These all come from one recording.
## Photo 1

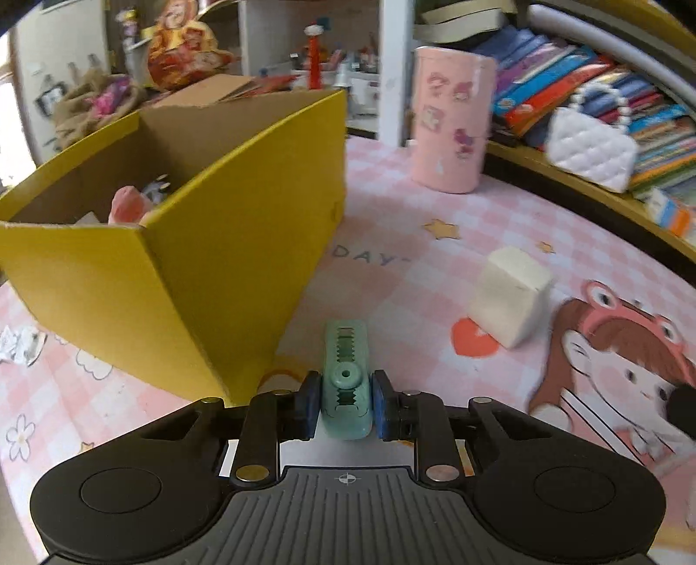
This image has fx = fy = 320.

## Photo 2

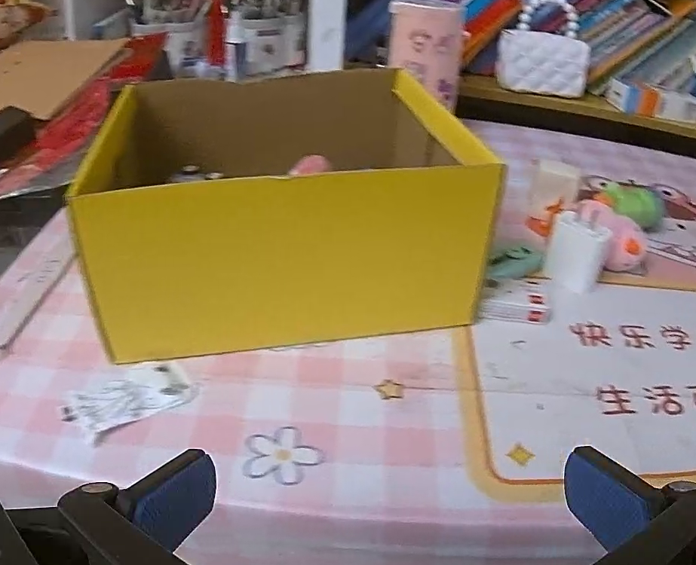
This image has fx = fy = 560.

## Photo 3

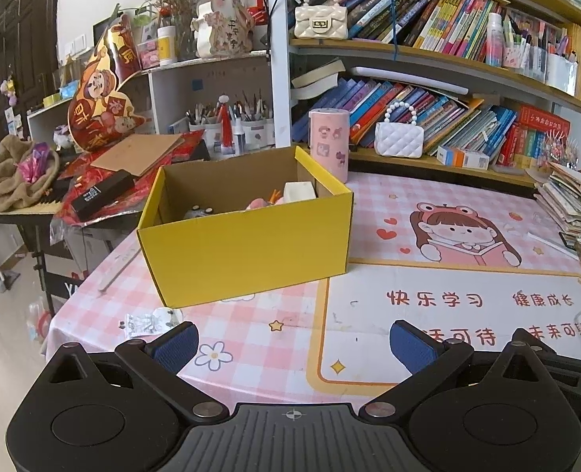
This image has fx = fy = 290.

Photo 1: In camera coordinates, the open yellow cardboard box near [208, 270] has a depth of 4.4 in.
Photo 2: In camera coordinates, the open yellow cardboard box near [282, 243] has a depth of 12.2 in.
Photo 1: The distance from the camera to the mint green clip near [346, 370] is 5.5 in.
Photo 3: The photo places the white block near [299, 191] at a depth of 17.2 in.
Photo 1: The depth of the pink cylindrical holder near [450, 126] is 11.6 in.
